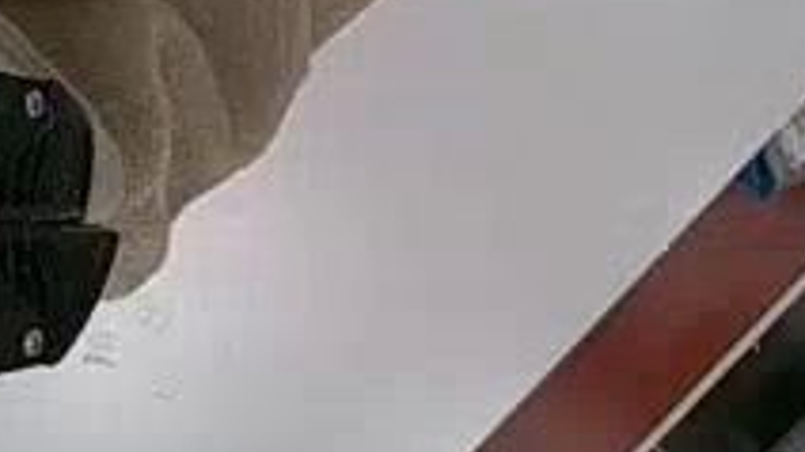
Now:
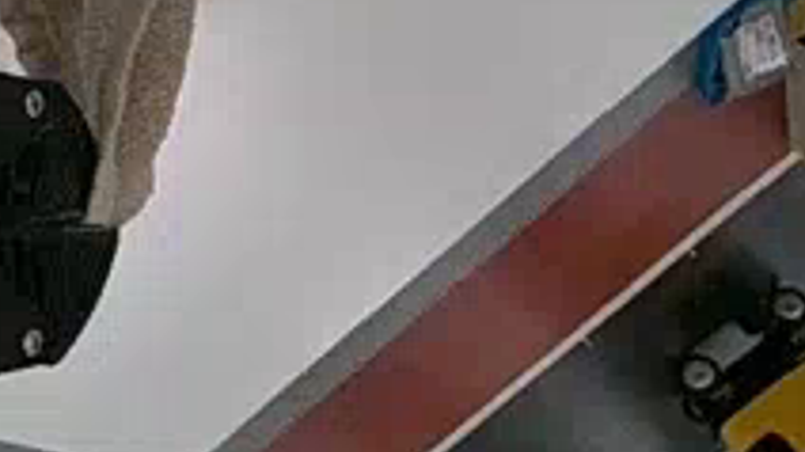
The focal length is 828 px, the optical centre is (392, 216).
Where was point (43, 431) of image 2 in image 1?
out of view
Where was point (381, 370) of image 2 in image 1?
out of view
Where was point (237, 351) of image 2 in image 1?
out of view
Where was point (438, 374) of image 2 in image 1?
out of view
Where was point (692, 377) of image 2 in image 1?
out of view
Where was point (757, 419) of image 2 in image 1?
out of view
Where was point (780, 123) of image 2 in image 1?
out of view
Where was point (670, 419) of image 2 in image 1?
out of view
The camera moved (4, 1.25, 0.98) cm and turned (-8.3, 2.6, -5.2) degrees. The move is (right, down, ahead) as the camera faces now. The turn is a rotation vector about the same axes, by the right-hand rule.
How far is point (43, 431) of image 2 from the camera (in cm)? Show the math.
Same point in image 1: out of view, so can't triangulate
Depth ≈ 51.4 cm
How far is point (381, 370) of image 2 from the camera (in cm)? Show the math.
Same point in image 1: out of view, so can't triangulate
Depth ≈ 245.3 cm
